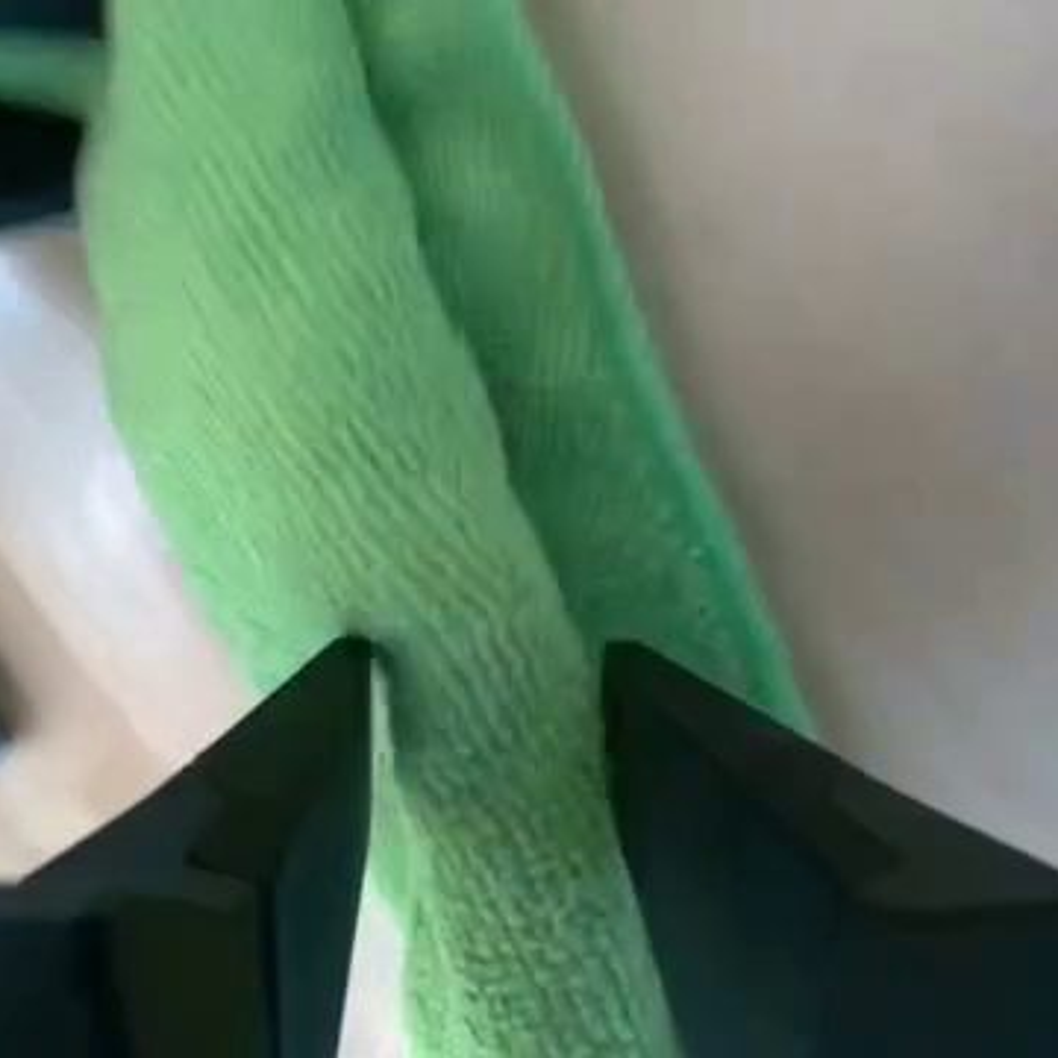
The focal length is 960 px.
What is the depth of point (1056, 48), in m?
0.075
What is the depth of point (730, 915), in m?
0.075
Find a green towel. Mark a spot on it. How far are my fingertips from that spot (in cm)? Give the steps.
Where the fingertips would meet: at (509, 696), depth: about 10.9 cm
Green towel: at (401, 427), depth: about 10.5 cm
Ahead = object depth - fingertip depth = 10.5 - 10.9 = -0.4 cm
Right of the fingertips: about -1.2 cm
Down from the fingertips: about -3.0 cm
Straight-line distance = sqrt(ahead^2 + right^2 + down^2) = sqrt((-0.4)^2 + (-1.2)^2 + (-3.0)^2) = 3.3 cm
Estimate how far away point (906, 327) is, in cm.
8.9
